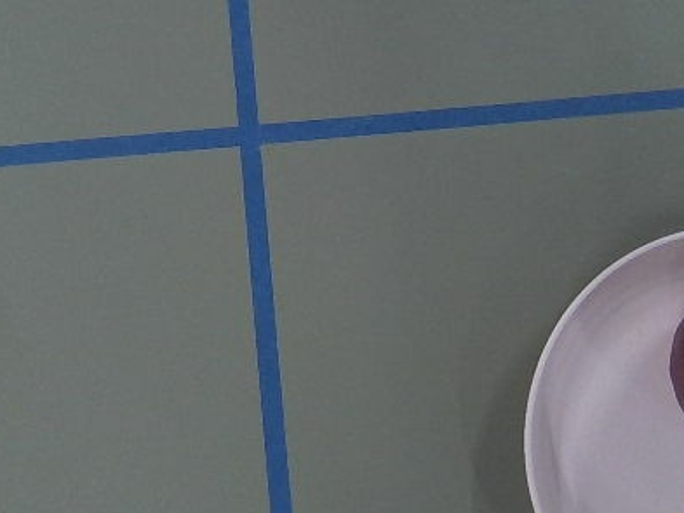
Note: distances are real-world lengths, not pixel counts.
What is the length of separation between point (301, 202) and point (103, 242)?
0.316ft

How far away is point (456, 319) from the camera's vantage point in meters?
0.387

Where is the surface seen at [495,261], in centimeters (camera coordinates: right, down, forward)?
(7.4, 0.3, 39.0)

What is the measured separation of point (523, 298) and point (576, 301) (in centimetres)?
3.1

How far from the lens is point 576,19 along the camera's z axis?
15.81 inches

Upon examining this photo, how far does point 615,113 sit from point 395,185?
115 mm

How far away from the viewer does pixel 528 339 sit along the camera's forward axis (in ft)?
1.266

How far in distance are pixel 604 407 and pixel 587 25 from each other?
18.9 cm

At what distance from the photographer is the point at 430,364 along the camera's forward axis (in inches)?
15.15

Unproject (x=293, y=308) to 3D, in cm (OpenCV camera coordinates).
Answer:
(-2.3, 2.5, 38.8)

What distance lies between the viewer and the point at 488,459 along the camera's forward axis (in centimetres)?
38.0

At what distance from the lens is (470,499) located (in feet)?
1.241

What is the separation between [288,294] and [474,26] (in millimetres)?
162

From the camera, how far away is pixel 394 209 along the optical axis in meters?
0.392

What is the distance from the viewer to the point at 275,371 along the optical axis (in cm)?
38.5

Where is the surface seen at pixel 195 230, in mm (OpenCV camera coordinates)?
(-70, -13, 391)

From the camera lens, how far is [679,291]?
381mm

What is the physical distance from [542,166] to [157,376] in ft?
0.693
